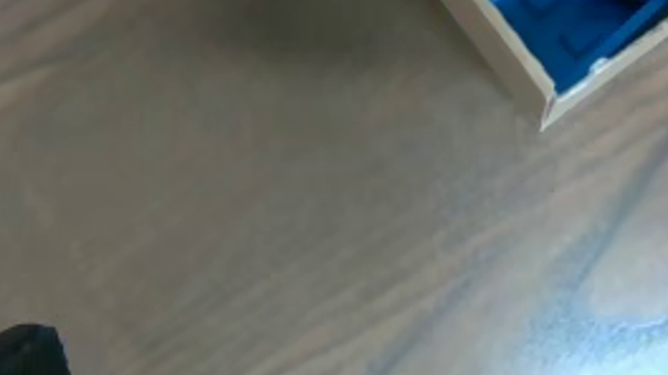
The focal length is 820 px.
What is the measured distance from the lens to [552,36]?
0.316m

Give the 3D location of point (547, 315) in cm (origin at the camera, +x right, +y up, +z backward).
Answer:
(8.6, -5.1, -32.9)

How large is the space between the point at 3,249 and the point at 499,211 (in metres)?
0.214

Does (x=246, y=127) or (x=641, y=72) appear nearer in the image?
(x=641, y=72)

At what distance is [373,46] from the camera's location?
34.9 cm

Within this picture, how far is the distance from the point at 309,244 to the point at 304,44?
8.5cm

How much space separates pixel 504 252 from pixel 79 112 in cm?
19.4

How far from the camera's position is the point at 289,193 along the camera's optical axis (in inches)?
13.93

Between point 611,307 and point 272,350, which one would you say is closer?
point 611,307

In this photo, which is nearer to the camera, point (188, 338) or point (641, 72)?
point (641, 72)

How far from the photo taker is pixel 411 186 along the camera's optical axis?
34.3 centimetres

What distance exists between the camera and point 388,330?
34.3cm

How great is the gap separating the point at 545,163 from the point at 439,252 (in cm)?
5.7

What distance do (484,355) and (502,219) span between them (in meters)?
0.054

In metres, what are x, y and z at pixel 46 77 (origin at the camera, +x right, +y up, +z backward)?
(-0.126, 0.050, -0.380)

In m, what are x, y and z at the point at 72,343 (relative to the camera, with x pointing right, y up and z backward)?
(-0.108, -0.064, -0.371)

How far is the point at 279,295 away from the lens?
353 millimetres

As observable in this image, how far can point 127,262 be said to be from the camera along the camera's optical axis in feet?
1.206

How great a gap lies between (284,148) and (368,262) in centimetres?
6.0

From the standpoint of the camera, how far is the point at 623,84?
1.067ft

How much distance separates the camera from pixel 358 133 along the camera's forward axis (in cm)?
34.8
